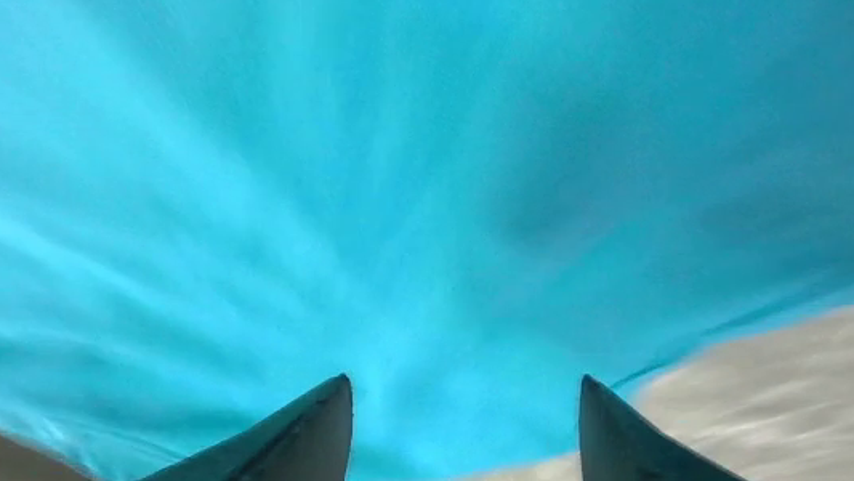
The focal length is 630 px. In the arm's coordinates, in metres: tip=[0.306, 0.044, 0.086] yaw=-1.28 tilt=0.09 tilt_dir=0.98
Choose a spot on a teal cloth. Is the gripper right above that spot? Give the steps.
Teal cloth: at (470, 172)
Going straight down, the gripper lands at: (482, 217)
Error right in the image ≈ -0.003 m
Error up in the image ≈ 0.017 m
Image right, in the arm's axes = (cos(yaw), sin(yaw)) = (cos(-1.28), sin(-1.28)) = (0.287, -0.958)
Image up, in the arm's axes = (-sin(yaw), cos(yaw)) = (0.958, 0.287)
Move = error right * image right + error up * image up = -0.003 * (0.287, -0.958) + 0.017 * (0.958, 0.287) = (0.015, 0.008) m
Goal = tip + move = (0.306, 0.044) + (0.015, 0.008) = (0.321, 0.052) m
Length of the move = sqrt(0.015^2 + 0.008^2) = 0.017 m
Lined up (within 0.02 m)? 0.017 < 0.02, so yes
